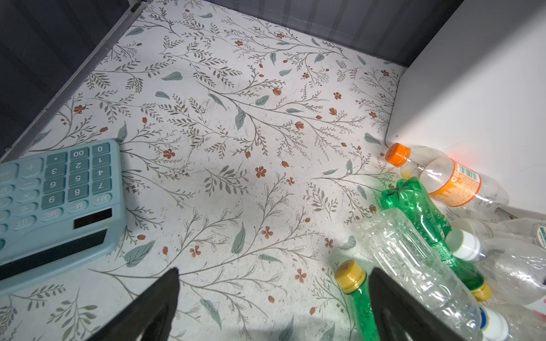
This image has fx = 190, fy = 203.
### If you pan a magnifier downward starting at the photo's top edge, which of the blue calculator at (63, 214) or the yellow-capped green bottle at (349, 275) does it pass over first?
the blue calculator

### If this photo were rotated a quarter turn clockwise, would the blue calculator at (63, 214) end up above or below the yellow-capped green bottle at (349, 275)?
above

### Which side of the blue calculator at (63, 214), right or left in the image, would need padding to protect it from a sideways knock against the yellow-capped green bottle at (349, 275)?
right

